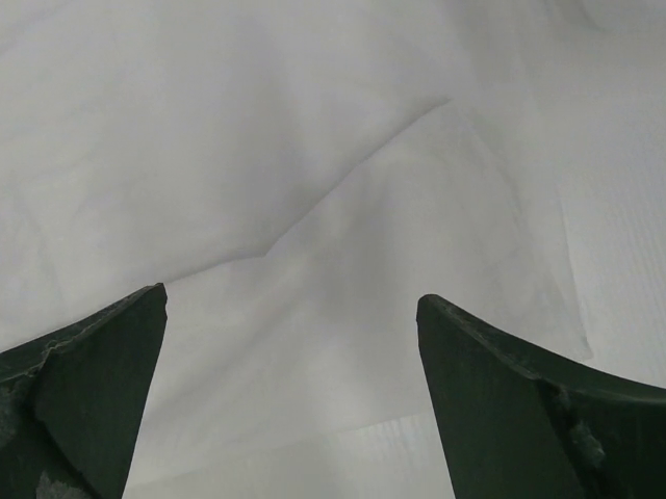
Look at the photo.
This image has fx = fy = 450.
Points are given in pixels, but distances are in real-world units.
Between point (128, 119) and point (501, 289), what's the distance?
Answer:
around 0.235 m
What's the z-distance of point (61, 130) from the camera?
Answer:
around 0.270 m
I want to know how far point (501, 289) is from the camera.
Answer:
around 0.243 m
Find the distance between point (319, 208) and point (61, 130).
Answer:
around 0.173 m
Where along the depth axis is point (319, 133), counting from the camera?
Answer:
around 0.250 m
Quick one: depth of point (319, 208)?
Answer:
around 0.252 m
Calculate the distance from point (295, 399) to point (259, 204).
Answer:
around 0.116 m
